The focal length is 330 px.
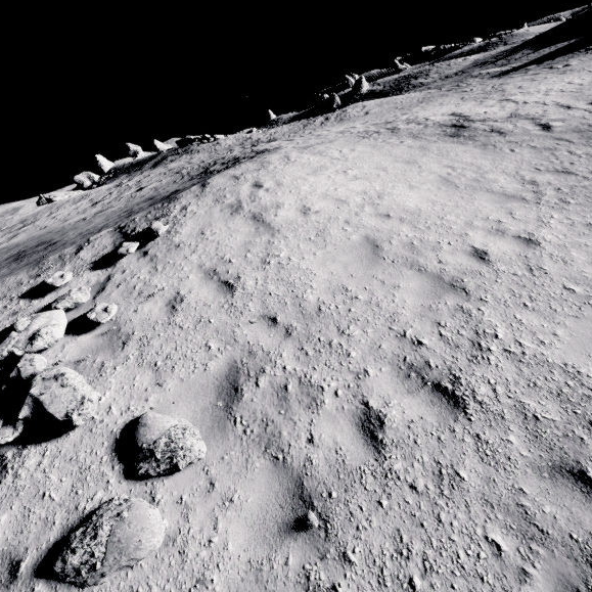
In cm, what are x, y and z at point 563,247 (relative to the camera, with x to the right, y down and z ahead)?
(495, -89, 600)

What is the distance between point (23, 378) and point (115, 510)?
2.89m

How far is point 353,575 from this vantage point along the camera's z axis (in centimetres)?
300

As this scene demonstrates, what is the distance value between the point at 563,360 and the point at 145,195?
748 inches

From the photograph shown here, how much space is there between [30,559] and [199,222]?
7145 millimetres

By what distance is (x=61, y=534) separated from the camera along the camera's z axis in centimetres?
359

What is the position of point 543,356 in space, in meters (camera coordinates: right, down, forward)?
(3.30, 0.80, 4.33)

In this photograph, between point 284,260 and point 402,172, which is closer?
point 284,260

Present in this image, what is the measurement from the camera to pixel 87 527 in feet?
11.5

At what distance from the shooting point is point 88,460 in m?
4.18

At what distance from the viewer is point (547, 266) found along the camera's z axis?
5.68 meters

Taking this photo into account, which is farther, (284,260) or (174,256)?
(174,256)

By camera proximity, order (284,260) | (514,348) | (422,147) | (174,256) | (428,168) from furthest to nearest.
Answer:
1. (422,147)
2. (428,168)
3. (174,256)
4. (284,260)
5. (514,348)

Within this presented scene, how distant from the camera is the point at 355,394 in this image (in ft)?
14.2

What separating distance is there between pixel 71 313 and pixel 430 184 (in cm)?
930

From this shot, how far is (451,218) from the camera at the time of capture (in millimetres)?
7344

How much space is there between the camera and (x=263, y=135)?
113 feet

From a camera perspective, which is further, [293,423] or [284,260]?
[284,260]

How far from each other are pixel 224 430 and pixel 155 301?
3323mm

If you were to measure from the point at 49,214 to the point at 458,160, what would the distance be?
24825 millimetres

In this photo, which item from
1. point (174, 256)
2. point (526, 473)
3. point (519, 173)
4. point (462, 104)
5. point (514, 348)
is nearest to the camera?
point (526, 473)

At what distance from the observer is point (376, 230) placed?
7356 mm

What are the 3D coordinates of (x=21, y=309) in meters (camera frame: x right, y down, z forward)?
(-5.70, 0.27, 6.85)
